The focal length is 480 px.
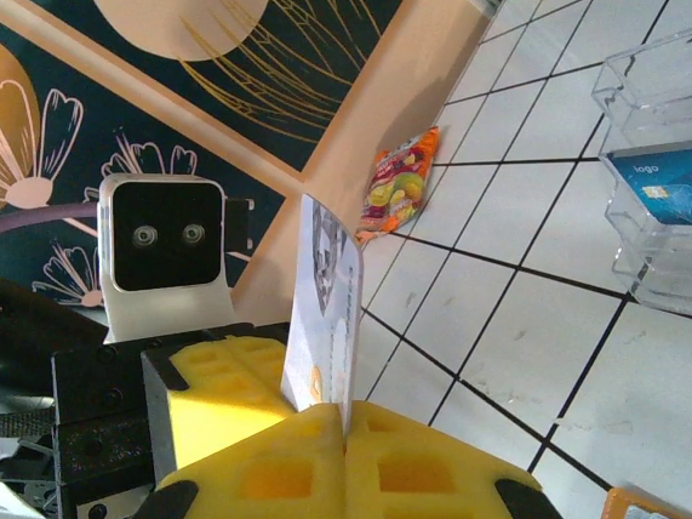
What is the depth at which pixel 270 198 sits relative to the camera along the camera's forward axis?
27.61 inches

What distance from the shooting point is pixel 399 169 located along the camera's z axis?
23.71 inches

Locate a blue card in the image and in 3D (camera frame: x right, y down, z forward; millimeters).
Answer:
(670, 181), at (159, -38, 236)

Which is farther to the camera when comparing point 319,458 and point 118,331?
point 118,331

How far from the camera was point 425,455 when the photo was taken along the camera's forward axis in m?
0.070

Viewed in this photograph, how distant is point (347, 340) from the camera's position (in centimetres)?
8.5

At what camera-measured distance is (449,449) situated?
71 millimetres

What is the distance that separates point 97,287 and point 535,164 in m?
0.561

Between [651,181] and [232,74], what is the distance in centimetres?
56.3

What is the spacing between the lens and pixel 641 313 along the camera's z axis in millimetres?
279

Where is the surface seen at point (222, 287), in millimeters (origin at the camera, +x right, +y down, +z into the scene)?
(-51, 12, 196)

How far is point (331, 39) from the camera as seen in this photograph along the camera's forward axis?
69.4 cm

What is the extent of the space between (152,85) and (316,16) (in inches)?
9.98

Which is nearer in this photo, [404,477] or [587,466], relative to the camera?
[404,477]

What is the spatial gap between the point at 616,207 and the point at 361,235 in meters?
0.373

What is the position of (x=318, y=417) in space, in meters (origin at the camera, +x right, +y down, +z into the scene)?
(-0.005, 0.027, 0.083)

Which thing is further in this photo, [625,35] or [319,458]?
[625,35]

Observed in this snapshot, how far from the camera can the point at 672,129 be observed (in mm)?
324
